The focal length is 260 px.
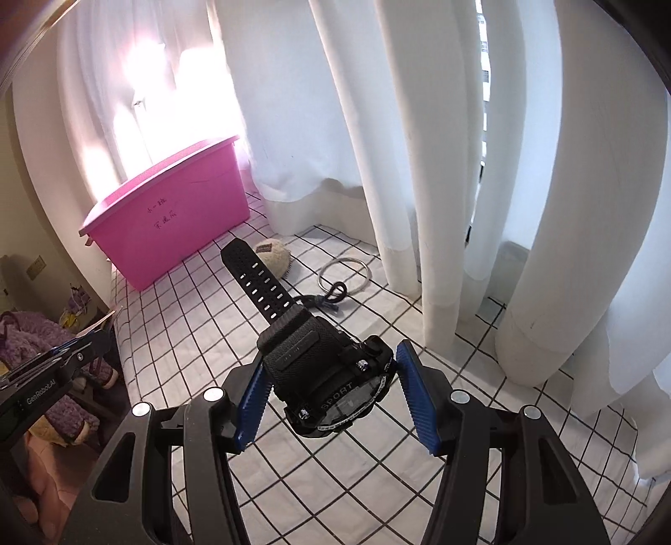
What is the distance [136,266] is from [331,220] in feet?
1.27

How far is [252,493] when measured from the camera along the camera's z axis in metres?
0.17

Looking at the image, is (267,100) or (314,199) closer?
(267,100)

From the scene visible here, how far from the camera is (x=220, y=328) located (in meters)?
0.32

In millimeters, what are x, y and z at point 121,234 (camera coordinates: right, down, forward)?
(-379, -91, 329)

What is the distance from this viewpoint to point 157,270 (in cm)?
42.3

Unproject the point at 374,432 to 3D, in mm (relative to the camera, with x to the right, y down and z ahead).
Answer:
(34, 134, 209)

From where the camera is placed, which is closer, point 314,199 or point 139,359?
point 139,359

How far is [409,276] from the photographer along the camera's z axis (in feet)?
0.96

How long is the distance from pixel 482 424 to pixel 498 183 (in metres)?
0.17

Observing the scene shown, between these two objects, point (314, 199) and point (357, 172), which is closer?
point (357, 172)

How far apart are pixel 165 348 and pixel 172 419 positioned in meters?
0.32

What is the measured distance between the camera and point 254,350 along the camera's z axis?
0.953 ft

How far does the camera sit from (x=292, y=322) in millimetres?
121

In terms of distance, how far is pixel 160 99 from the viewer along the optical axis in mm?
484

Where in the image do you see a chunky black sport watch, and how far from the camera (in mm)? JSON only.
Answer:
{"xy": [336, 382], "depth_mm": 100}

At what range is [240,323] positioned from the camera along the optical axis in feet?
1.07

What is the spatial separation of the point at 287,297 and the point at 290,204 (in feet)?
0.97
